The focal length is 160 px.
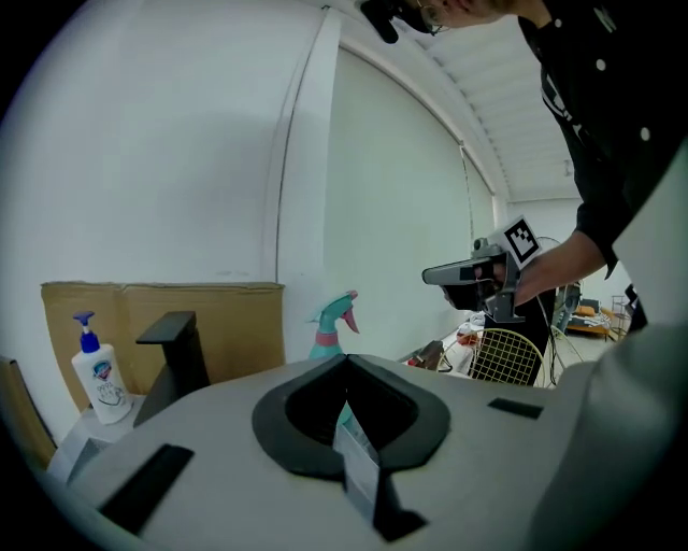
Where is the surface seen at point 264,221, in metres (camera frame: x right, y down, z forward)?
(-0.163, -0.104, 0.297)

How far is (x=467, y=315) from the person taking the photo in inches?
63.19

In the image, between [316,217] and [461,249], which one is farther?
[461,249]

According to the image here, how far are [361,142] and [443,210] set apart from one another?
802 millimetres

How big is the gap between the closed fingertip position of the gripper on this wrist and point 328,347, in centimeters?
11.8

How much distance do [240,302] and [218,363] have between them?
0.126m

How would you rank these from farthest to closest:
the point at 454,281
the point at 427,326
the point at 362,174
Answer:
the point at 427,326, the point at 362,174, the point at 454,281

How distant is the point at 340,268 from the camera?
62.3 cm

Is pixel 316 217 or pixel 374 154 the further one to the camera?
pixel 374 154

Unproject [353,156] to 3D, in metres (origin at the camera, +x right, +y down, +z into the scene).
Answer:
(0.029, -0.508, 0.619)

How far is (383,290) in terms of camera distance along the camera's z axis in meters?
0.750

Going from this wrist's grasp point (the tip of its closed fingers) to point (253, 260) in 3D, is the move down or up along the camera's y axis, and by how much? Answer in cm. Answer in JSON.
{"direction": "up", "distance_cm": 7.7}

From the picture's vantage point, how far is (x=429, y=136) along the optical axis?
997 mm

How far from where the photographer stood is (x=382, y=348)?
0.771m

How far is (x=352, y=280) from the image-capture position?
0.655 m

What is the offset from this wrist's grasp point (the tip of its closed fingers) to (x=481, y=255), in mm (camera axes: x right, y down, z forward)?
(212, -82, 111)

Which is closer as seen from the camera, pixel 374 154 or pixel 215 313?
pixel 215 313

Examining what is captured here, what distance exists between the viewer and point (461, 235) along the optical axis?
1299 mm

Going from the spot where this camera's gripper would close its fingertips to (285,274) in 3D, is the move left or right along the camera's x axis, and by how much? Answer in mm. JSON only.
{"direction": "left", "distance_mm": 130}

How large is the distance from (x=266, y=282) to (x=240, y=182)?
21.1 cm

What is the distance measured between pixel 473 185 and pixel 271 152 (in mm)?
2401

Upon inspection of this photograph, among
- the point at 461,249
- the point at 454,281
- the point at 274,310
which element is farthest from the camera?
the point at 461,249

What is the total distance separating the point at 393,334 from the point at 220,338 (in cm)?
77.4

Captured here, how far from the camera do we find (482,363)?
731 millimetres

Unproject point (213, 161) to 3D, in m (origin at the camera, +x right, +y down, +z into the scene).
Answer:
(-0.268, -0.224, 0.234)

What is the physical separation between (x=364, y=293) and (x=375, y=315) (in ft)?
0.433

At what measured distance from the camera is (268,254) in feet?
0.989
